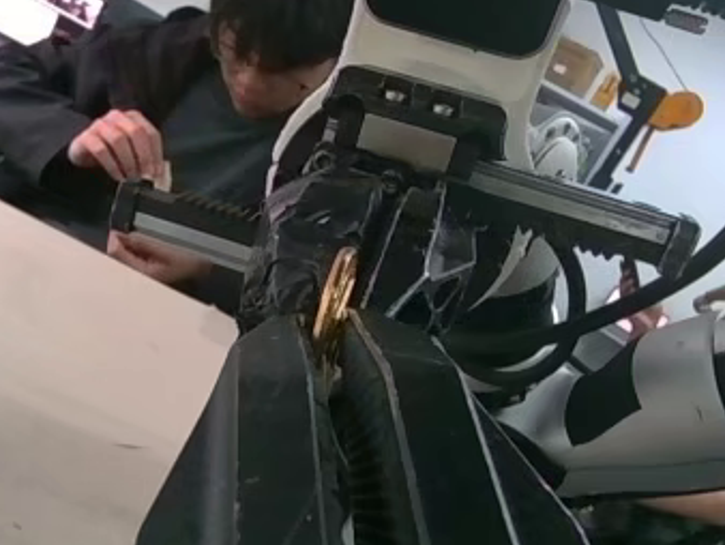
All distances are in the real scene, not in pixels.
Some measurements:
Query: Measure how far the spot at <301, 462> and the spot at <481, 129> are from each other.
Result: 12.2 cm.
Query: Estimate, in the real 3D scene, the distance from the spot at <706, 11> to the spot at <678, 415>.
Result: 19.5 cm.
Query: Depth reading at the spot at <678, 415>?
Result: 33.4 cm.
Query: How far off is the spot at <352, 237> from whoever took this picture?
Result: 14.7 cm.
Query: Kindly provide the distance between the spot at <299, 144> and the spot at <352, 237>.
Result: 4.6 cm.
Query: What's the z-distance of the spot at <301, 462> from the camera?
Result: 6.6 cm.
Query: Could you estimate how far the spot at <706, 11> is from the camera?
Result: 17.9 cm.
